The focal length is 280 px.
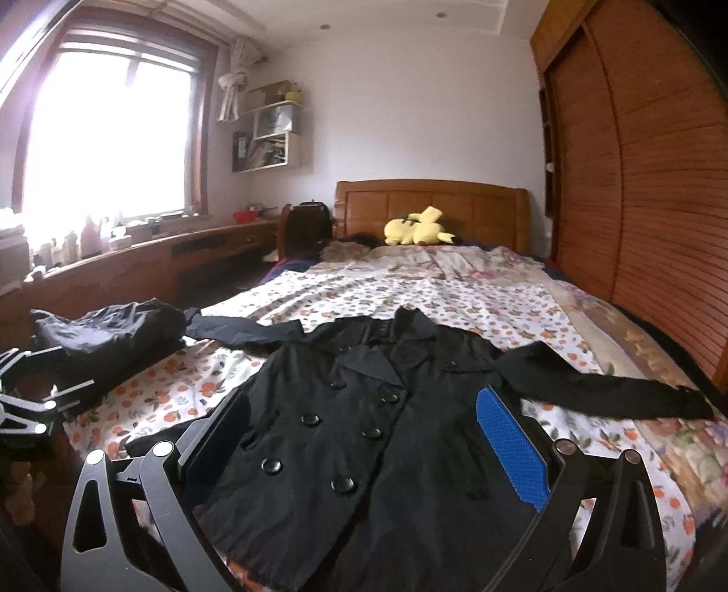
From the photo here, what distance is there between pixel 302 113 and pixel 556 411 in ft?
8.552

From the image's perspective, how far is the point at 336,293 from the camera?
3.303ft

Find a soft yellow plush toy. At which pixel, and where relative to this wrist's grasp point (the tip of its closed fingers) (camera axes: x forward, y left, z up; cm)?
[417, 228], offset (167.0, -35.0, 58.0)

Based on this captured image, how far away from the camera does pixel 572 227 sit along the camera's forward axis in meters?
1.218

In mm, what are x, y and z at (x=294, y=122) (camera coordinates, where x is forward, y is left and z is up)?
(1896, 580, 1555)

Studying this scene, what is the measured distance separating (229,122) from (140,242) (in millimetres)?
1332

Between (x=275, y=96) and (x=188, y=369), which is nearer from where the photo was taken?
(x=188, y=369)

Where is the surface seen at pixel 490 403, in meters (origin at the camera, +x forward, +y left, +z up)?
(0.098, -0.049, -0.037)

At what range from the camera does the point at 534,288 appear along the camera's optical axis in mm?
947

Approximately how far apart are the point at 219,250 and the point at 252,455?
1.567m

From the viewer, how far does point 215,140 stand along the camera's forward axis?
1739 mm

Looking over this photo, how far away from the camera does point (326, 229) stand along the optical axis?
201.0 centimetres

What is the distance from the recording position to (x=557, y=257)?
144.8 cm

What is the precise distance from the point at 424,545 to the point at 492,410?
0.196 meters

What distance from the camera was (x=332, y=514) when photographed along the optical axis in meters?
0.222

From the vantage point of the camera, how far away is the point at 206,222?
6.022 ft

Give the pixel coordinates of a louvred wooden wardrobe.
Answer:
(660,205)

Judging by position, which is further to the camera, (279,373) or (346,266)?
(346,266)

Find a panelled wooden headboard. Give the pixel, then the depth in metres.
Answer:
(485, 212), 1.814 metres

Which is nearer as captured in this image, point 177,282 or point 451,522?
point 451,522
